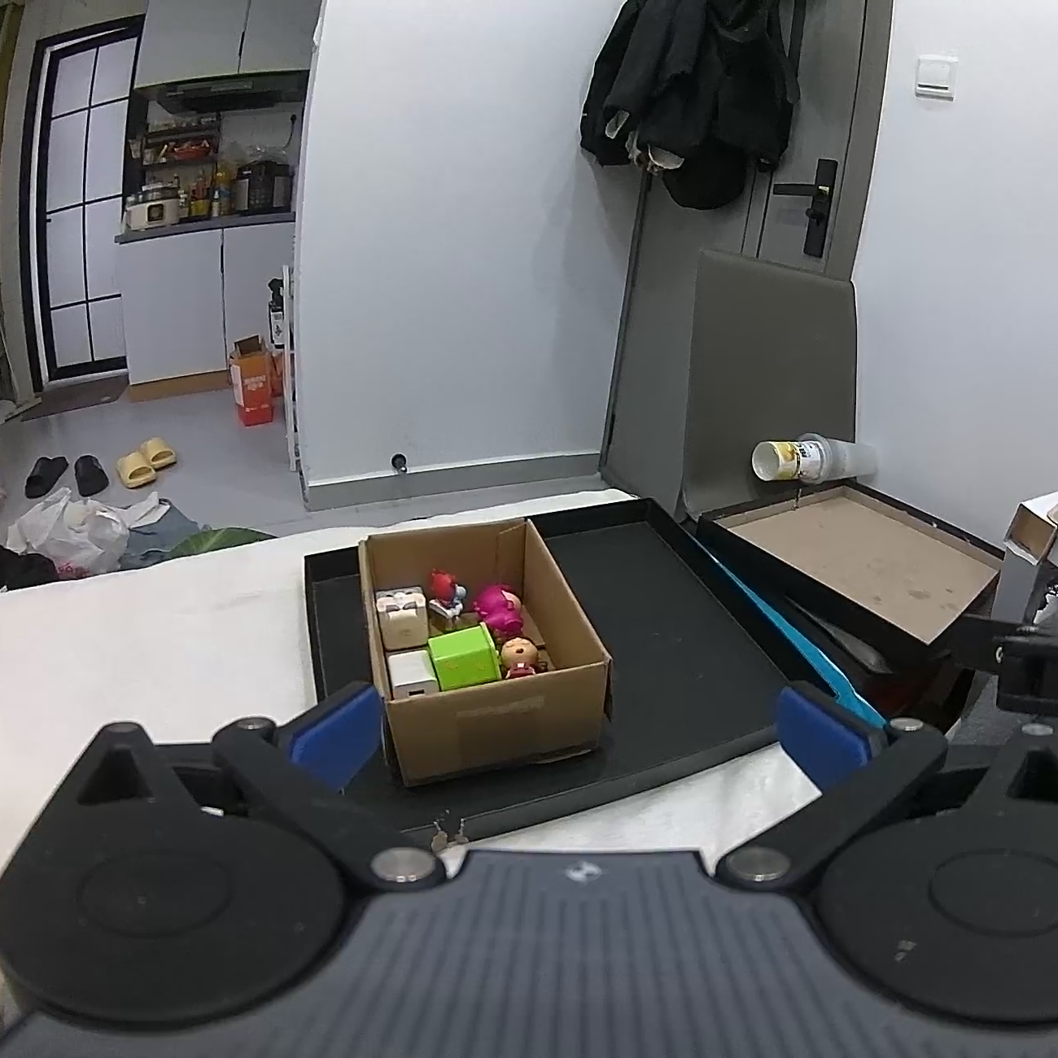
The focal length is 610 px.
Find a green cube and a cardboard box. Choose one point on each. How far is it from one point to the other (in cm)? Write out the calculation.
Green cube: pixel (464, 655), depth: about 46.3 cm
Cardboard box: pixel (549, 714), depth: about 40.3 cm
Difference across the image: about 7.6 cm
Depth difference = 46.3 - 40.3 = 6.0 cm
Straight-line distance = sqrt(difference across the image^2 + depth difference^2) = sqrt(7.6^2 + 6.0^2) = 9.7 cm
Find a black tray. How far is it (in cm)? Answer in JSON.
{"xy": [703, 666], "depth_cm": 55.4}
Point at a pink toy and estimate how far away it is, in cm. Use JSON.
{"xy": [496, 604], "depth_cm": 53.9}
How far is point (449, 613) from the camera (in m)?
0.531
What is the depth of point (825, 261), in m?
1.044
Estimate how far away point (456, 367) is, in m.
1.594
